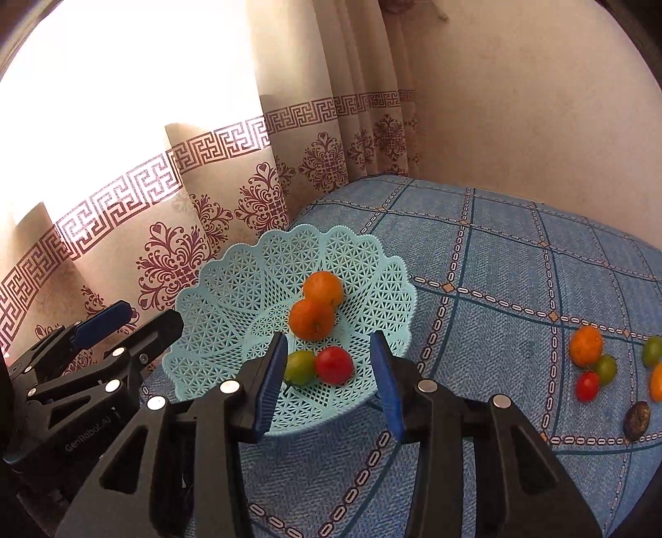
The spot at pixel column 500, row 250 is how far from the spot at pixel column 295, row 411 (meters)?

around 0.287 meters

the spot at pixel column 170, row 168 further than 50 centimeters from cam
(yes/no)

no

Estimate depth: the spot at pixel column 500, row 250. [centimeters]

around 26.4 centimeters

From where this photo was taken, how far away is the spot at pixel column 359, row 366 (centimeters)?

around 18.9 centimeters

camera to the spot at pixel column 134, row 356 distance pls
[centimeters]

around 8.9 centimeters

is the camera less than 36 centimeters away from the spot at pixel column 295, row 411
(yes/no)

yes

